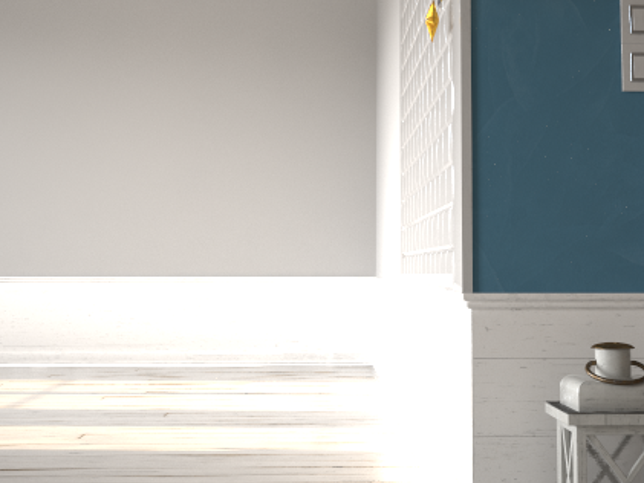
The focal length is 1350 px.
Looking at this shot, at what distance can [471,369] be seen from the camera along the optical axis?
11.6ft

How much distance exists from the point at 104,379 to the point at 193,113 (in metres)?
2.21

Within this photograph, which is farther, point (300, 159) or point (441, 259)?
point (300, 159)

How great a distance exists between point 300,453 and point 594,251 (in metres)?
1.79

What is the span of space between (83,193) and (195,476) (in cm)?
536

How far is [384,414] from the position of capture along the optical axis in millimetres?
6230

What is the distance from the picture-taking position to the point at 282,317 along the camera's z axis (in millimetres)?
9537

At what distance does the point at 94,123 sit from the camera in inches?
377

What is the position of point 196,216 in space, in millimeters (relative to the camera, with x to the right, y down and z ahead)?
(-874, -183, 9552)

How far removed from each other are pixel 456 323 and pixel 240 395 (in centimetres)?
343

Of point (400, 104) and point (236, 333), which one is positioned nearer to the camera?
point (400, 104)

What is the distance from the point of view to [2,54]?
31.4 feet

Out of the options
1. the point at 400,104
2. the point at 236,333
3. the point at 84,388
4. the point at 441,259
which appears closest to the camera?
the point at 441,259

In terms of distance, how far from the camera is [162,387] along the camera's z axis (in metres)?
7.68

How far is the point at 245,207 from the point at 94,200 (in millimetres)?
1053

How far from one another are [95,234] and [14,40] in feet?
4.89

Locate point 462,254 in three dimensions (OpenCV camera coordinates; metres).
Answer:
(0.37, 0.03, 3.54)

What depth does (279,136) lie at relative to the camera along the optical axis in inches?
376

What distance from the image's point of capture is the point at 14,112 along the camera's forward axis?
956 cm

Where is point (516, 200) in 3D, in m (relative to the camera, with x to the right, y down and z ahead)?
(0.51, -0.11, 3.55)

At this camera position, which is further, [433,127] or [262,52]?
[262,52]

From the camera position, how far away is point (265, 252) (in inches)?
376

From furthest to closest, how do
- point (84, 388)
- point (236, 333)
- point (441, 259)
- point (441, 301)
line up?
point (236, 333) > point (84, 388) > point (441, 301) > point (441, 259)
